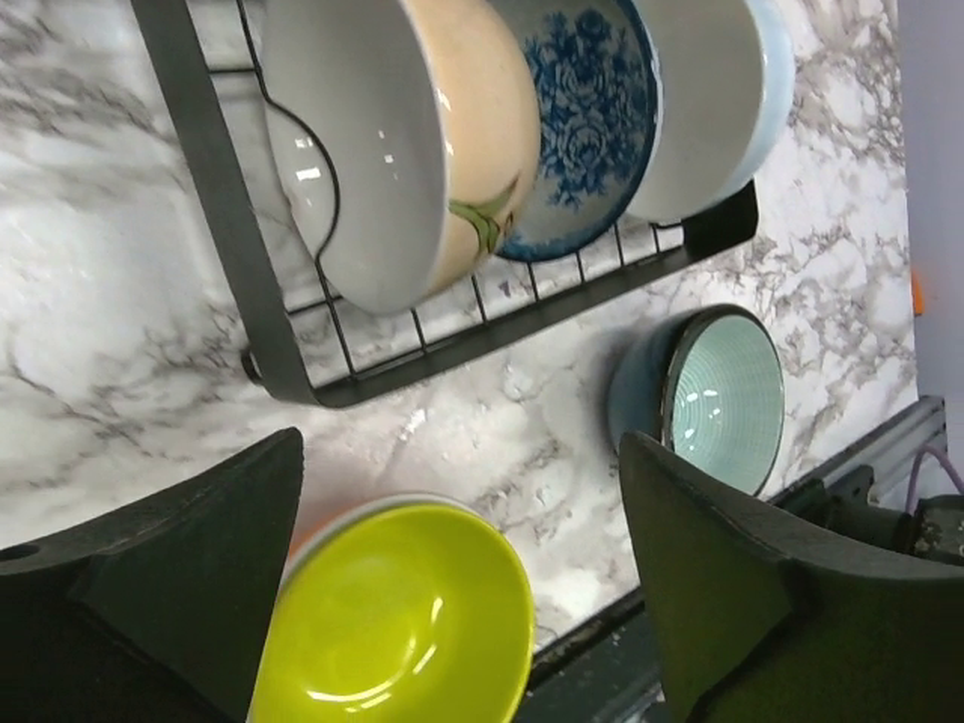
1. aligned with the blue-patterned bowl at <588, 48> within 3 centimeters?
no
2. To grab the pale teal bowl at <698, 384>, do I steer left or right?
right
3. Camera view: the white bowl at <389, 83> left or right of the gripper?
left
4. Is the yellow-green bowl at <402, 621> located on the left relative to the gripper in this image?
yes
